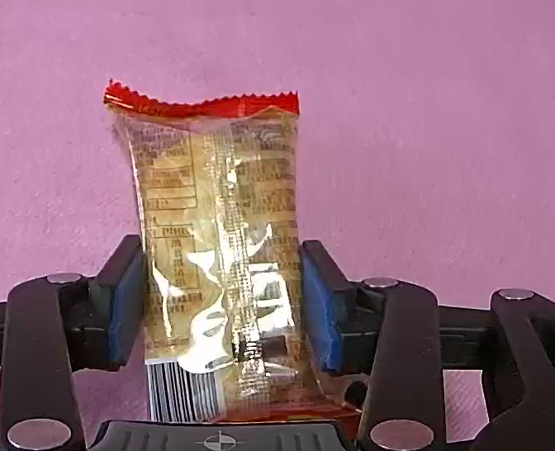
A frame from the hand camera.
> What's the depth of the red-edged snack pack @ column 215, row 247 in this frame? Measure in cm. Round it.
14 cm
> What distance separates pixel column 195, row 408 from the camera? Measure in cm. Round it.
13 cm
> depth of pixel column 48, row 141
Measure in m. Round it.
0.18 m
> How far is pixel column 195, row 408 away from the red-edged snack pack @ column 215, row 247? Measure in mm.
37 mm
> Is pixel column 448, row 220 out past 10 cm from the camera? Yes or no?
yes
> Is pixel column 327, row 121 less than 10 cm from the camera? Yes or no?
no
